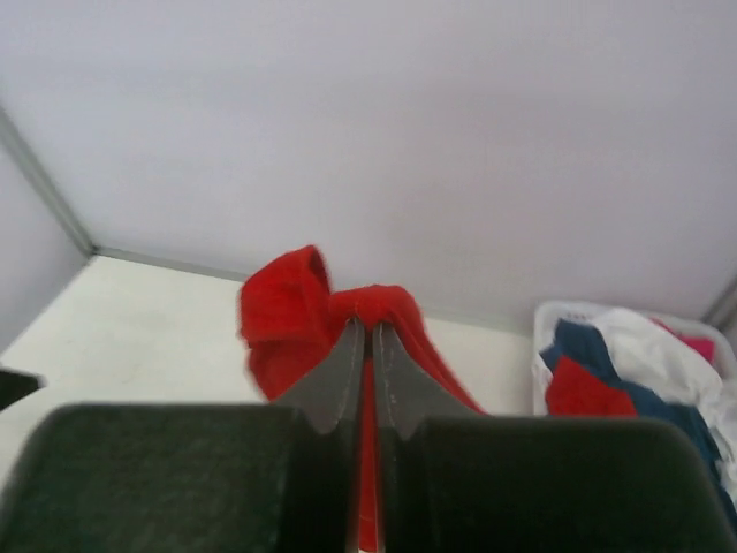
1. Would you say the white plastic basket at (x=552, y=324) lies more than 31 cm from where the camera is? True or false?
true
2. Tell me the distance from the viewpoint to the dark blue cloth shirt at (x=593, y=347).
64.2 cm
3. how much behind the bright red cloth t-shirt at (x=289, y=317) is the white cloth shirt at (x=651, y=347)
47.7 cm
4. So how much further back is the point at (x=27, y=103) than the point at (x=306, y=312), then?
58.2 cm
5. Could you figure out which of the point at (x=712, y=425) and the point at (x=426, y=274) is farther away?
the point at (x=426, y=274)
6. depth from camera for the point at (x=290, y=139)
65.0 cm
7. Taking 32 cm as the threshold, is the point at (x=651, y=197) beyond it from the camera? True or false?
true
